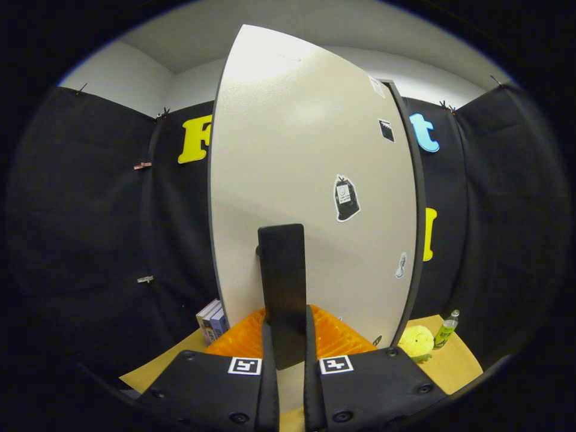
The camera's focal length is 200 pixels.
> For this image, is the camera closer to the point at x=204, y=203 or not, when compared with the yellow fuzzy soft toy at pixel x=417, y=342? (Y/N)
N.
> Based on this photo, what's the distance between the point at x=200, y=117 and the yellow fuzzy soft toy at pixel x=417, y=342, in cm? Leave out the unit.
145.6
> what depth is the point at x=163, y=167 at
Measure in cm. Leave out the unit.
87.9
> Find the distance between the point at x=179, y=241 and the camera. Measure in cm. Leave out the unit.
86.7
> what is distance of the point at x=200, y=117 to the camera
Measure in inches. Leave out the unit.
33.8
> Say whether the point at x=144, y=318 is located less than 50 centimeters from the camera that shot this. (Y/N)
N.
